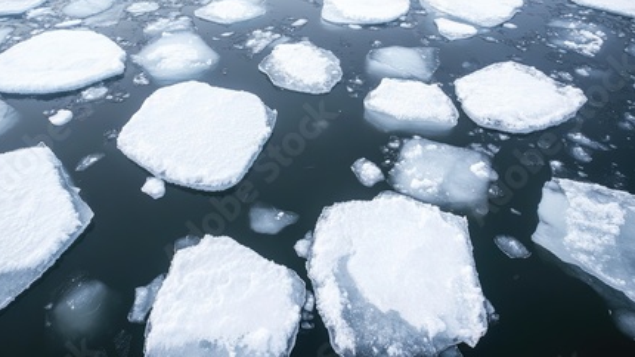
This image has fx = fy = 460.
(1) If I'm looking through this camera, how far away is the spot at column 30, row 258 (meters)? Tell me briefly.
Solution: Looks like 3.73 meters.
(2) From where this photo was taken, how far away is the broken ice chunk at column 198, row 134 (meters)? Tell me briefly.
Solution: About 4.75 meters.
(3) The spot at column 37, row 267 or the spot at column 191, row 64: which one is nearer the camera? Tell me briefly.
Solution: The nearer one is the spot at column 37, row 267.
